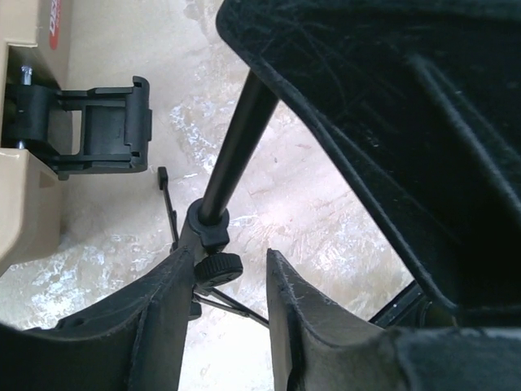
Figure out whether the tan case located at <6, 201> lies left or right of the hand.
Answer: Left, that's it.
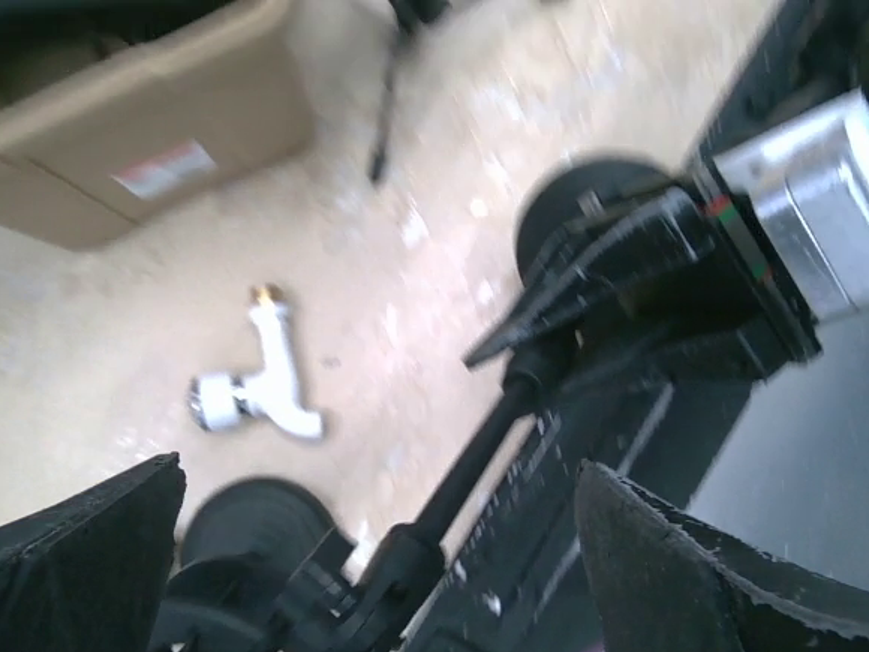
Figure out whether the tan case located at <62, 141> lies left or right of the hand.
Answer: Left, that's it.
